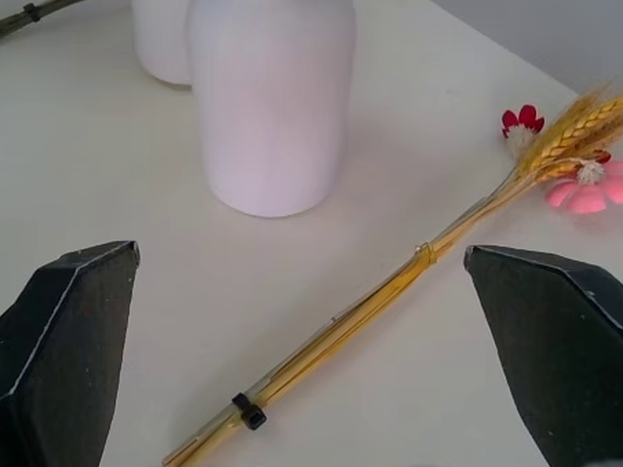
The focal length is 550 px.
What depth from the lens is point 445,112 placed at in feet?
1.17

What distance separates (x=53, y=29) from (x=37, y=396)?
0.40 meters

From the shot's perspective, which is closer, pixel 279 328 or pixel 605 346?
pixel 605 346

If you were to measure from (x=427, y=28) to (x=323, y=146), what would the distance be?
0.21 metres

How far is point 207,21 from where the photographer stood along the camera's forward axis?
222 mm

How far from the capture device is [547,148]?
30.8 centimetres

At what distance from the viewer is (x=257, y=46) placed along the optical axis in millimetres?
218

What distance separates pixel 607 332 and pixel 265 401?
17.7 centimetres

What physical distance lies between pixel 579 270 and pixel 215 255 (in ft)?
0.69

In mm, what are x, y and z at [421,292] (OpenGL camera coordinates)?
(52, -28, -269)

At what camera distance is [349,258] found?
27.9 centimetres

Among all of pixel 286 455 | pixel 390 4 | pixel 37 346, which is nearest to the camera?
pixel 37 346

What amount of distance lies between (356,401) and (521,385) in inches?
5.95

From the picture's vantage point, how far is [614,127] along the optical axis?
32.0 cm

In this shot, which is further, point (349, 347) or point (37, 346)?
point (349, 347)

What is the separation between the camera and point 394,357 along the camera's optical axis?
0.813ft

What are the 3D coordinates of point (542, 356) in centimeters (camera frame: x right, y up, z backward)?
(3.4, -1.8, -8.6)

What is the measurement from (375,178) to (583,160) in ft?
0.36

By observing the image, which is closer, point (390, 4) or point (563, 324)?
point (563, 324)

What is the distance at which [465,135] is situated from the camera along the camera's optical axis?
34.1cm

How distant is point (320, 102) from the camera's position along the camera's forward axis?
0.796ft

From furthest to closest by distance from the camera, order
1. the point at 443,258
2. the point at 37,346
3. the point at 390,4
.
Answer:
the point at 390,4 > the point at 443,258 > the point at 37,346

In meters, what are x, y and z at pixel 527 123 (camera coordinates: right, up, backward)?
(0.127, 0.066, -0.332)
